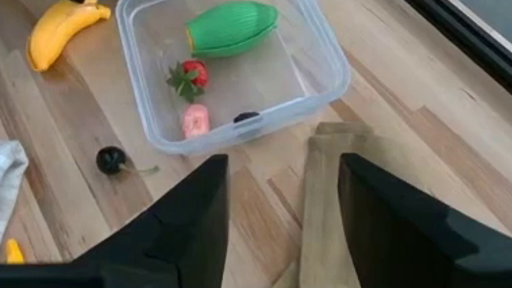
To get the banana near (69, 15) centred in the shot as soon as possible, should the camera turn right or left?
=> left
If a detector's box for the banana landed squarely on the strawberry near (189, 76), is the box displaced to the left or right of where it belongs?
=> right
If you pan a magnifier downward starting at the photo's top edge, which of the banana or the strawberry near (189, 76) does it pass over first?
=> the banana
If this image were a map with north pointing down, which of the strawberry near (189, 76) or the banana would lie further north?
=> the strawberry
